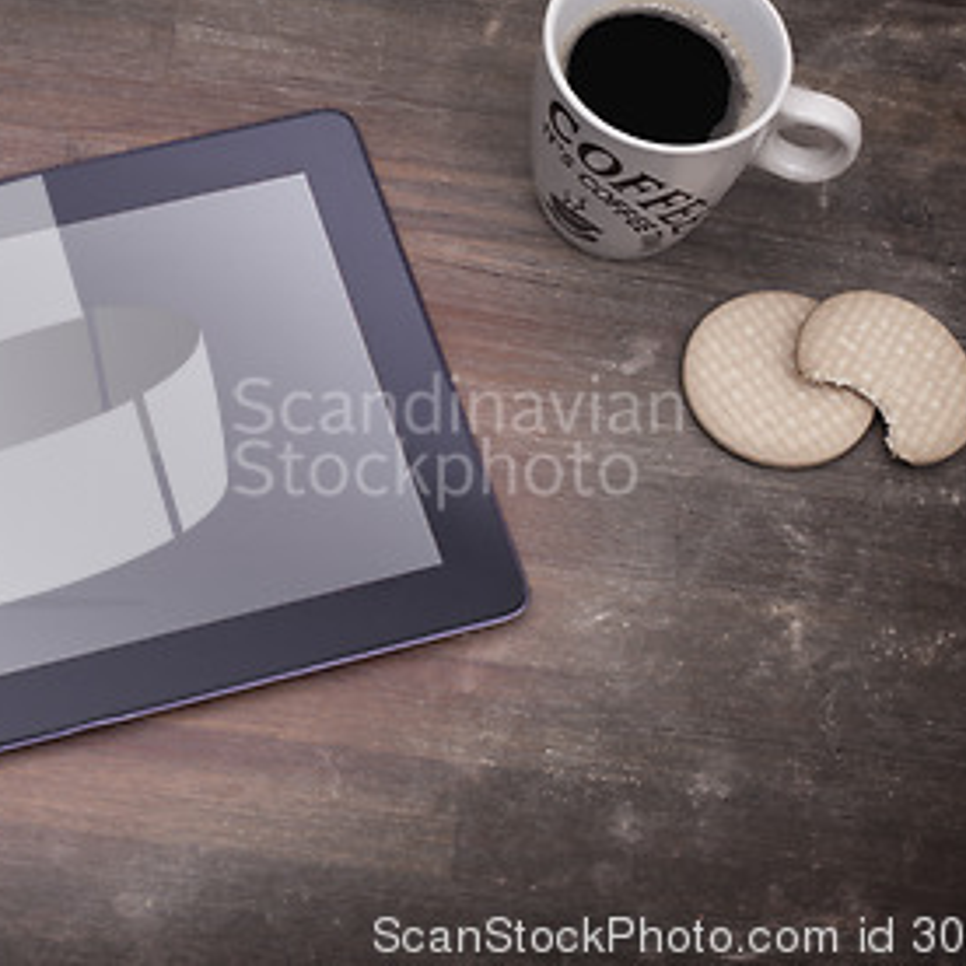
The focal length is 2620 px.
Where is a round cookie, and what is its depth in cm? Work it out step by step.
Position in the image: (768, 386)
Edges: (708, 313), (827, 460)
Size in the image = √((827 - 708)² + (460 - 313)²) = 189 px
Actual size ≈ 5.8 cm
Distance = focal length · actual size / size in the image = 2620 · 5.8 / 189 = 80.4 cm
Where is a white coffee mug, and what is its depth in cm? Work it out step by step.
Position in the image: (652, 173)
Edges: (547, 211), (778, 15)
Size in the image = √((778 - 547)² + (211 - 15)²) = 303 px
Actual size ≈ 9.0 cm
Distance = focal length · actual size / size in the image = 2620 · 9.0 / 303 = 77.8 cm
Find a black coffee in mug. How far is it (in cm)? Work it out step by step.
Position in the image: (656, 78)
Edges: (575, 47), (740, 106)
Size in the image = √((740 - 575)² + (106 - 47)²) = 175 px
Actual size ≈ 5.2 cm
Distance = focal length · actual size / size in the image = 2620 · 5.2 / 175 = 77.9 cm
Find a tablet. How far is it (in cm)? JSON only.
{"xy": [5, 463], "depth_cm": 78.8}
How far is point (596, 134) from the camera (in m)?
0.752
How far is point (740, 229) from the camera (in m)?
0.824
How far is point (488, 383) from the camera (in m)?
0.808
